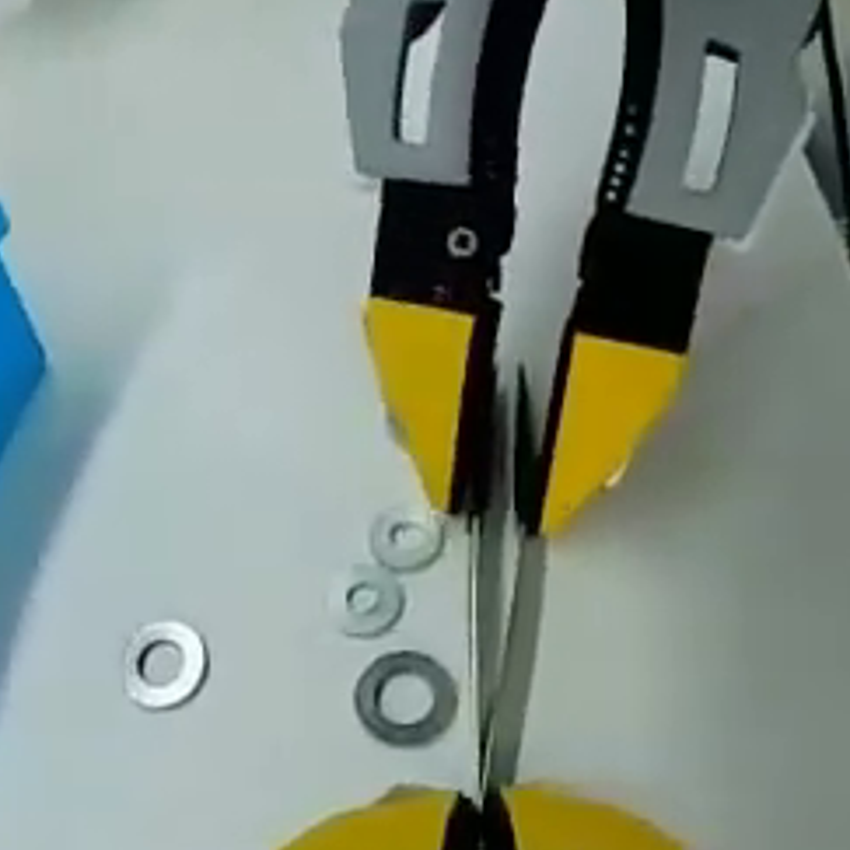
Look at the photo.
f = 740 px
Input: The small washer at (393, 666) — how wide is it in reality?
Output: Side to side, the width of the small washer at (393, 666) is about 1.9 cm.
Input: Estimate how far from the lens the small washer at (393, 666) is.
Output: The depth of the small washer at (393, 666) is 13.8 cm.
